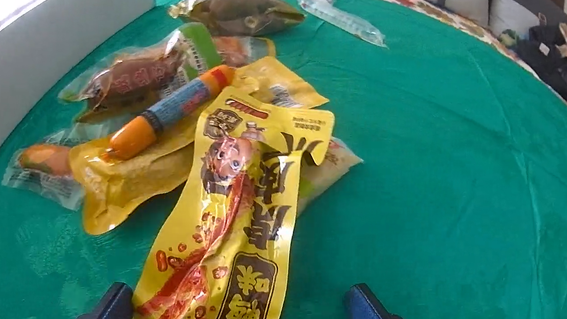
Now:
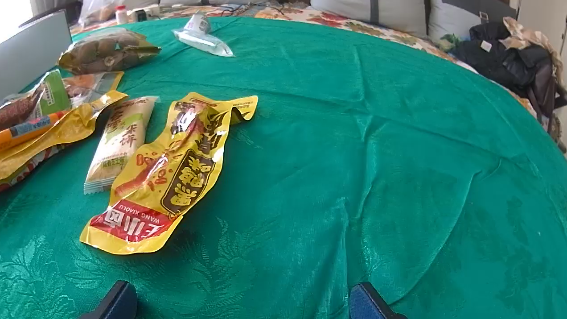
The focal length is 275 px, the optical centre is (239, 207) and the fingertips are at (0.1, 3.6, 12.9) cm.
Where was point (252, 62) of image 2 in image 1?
[407, 60]
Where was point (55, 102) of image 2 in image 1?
[207, 70]
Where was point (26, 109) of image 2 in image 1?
[162, 76]
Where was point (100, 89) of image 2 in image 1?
[259, 60]
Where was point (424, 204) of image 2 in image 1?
[558, 249]
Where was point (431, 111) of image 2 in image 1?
[546, 147]
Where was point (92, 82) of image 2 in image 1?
[243, 48]
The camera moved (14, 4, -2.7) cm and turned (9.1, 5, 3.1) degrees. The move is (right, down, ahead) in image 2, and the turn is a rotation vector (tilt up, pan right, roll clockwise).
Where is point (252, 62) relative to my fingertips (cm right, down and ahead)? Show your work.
Match in image 1: (407, 60)
Lens distortion: too large to triangulate
Depth by eye ≈ 28.8 cm
Right of the camera ≈ 1.5 cm
Down from the camera ≈ -16.9 cm
Offset = (right, down, depth) - fingertips = (1.5, -16.9, 28.8) - (0.1, 3.6, 12.9) = (1.4, -20.5, 15.9) cm
If I closed now, would that point be between the fingertips? no
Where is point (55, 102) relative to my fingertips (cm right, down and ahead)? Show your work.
Match in image 1: (207, 70)
Lens distortion: too large to triangulate
Depth by eye ≈ 20.9 cm
Right of the camera ≈ -17.9 cm
Down from the camera ≈ -10.2 cm
Offset = (right, down, depth) - fingertips = (-17.9, -10.2, 20.9) - (0.1, 3.6, 12.9) = (-18.0, -13.8, 8.0) cm
If I closed now, would that point be between the fingertips? no
